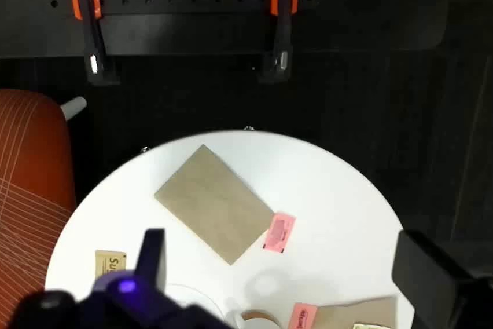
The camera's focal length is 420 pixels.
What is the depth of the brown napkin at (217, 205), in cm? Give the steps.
Real span ~ 16.2 cm
Edges: (178, 169), (254, 240)
Span in pixels = sqrt((254 - 178)**2 + (240 - 169)**2) = 104 px
Distance = focal length * real span / span in pixels = 420 * 16.2 / 104 = 65.4 cm
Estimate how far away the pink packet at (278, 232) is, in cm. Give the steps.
Real span ~ 6.1 cm
Edges: (272, 250), (286, 214)
Span in pixels = sqrt((286 - 272)**2 + (250 - 214)**2) = 39 px
Distance = focal length * real span / span in pixels = 420 * 6.1 / 39 = 65.7 cm
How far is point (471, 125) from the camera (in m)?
1.385
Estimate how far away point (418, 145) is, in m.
1.395
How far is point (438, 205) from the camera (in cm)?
146.0
